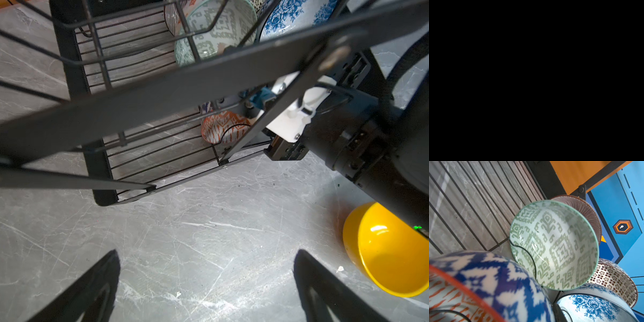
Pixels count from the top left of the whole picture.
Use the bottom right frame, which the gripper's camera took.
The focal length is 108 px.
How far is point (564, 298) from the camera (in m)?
0.195
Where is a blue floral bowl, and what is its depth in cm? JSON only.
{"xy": [596, 315], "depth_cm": 20.2}
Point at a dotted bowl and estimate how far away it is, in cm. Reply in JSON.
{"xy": [618, 282], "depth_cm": 19.2}
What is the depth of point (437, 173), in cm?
14.1
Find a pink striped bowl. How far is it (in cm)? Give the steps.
Pixel: (588, 209)
Endpoints: (563, 194), (601, 231)
Apparent size = sqrt((601 - 563)^2 + (231 - 194)^2) = 53 px
Real size: about 7.4 cm
Depth = focal length * real size / apparent size = 108 * 7.4 / 53 = 15.1 cm
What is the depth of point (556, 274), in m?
0.178
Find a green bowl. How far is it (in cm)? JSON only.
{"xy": [555, 245], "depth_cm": 18.9}
